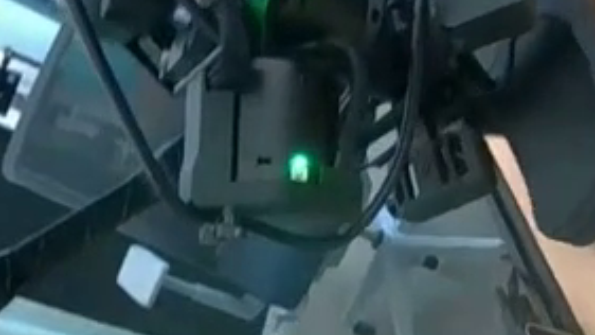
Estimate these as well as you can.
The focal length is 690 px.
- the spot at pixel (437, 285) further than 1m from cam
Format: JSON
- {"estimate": true}
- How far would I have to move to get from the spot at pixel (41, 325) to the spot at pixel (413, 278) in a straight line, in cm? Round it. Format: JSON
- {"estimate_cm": 115}
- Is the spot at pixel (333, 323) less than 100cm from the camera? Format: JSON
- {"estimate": false}
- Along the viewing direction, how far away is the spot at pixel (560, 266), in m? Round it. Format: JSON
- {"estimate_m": 0.40}
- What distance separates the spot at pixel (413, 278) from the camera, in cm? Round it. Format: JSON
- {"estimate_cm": 190}
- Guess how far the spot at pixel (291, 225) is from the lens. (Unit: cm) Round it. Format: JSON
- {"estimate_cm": 30}
